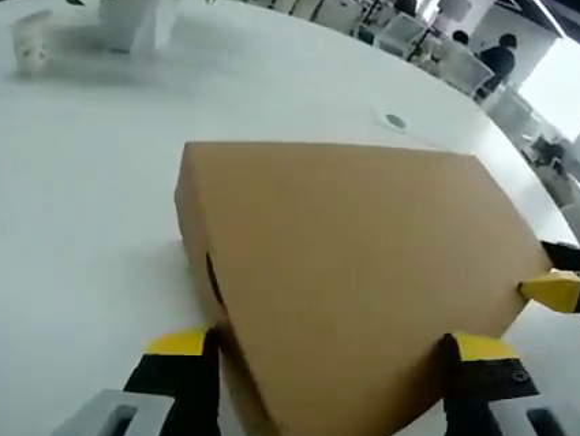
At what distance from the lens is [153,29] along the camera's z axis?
1.113 ft

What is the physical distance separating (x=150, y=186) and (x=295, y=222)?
16.1cm

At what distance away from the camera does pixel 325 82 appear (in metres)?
0.475

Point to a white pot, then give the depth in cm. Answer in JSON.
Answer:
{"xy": [135, 14], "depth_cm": 29.8}

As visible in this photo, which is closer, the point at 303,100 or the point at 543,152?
the point at 303,100

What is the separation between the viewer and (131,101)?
0.282m

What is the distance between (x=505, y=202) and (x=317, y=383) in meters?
0.245

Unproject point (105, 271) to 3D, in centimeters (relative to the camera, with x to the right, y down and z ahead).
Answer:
(-12.9, 3.7, 17.0)

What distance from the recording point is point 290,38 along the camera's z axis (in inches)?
23.37

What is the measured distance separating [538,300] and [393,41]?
3.102m

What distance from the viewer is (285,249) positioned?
0.113 meters

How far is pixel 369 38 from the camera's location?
2457 millimetres

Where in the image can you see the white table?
[42,211]

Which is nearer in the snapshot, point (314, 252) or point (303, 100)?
point (314, 252)

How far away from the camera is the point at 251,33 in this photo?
543mm

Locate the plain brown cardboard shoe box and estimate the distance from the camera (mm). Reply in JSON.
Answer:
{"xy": [344, 265], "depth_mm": 117}

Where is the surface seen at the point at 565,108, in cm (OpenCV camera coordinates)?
(471.7, -193.4, 302.8)

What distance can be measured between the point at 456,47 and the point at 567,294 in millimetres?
3257

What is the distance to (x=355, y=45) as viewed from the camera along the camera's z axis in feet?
2.528

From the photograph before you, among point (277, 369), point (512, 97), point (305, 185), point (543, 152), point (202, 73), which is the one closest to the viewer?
point (277, 369)
